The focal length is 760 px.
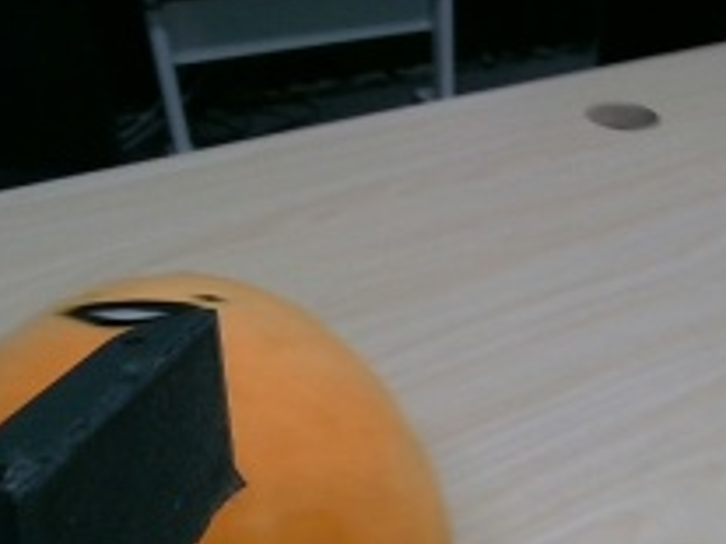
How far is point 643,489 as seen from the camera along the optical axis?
236 mm

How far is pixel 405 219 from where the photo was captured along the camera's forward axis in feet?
1.31

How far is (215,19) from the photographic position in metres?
1.98

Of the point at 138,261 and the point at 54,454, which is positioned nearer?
the point at 54,454

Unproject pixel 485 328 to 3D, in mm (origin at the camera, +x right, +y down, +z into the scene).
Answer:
(52, 24, 316)

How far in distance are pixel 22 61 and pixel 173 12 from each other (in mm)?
447

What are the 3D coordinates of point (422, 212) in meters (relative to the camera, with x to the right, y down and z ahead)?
(0.032, -0.031, 0.403)

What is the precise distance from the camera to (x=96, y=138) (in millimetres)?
1667

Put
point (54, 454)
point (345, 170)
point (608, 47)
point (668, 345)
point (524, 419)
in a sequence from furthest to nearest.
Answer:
point (608, 47), point (345, 170), point (668, 345), point (524, 419), point (54, 454)

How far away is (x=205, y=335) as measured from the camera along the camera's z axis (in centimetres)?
9.2

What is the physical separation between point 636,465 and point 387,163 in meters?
0.26

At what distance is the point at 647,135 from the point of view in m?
0.47

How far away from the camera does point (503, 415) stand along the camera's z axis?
0.893 ft

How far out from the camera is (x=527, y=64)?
219.2cm

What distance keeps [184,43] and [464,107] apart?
1606 mm

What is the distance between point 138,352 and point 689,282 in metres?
0.30

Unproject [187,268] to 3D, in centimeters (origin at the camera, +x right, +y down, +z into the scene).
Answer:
(-7.9, -0.1, 37.5)

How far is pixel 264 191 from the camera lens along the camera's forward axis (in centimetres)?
43.6

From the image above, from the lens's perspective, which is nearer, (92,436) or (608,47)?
(92,436)

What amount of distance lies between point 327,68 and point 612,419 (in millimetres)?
2099

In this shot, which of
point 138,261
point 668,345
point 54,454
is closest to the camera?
point 54,454

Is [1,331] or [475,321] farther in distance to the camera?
[1,331]

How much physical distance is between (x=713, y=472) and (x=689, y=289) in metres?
0.11
